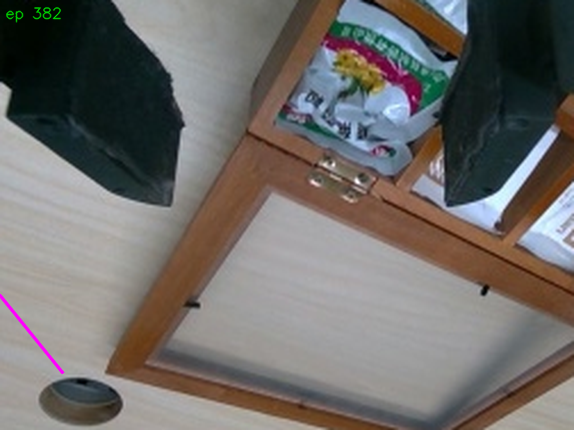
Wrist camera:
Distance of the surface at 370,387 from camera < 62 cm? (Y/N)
Y
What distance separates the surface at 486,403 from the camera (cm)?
Around 33.3 cm
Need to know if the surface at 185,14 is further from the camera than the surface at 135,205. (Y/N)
N
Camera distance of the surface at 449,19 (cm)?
Around 16.4 cm
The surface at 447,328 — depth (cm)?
Around 32.2 cm
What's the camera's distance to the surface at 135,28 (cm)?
Around 21.7 cm
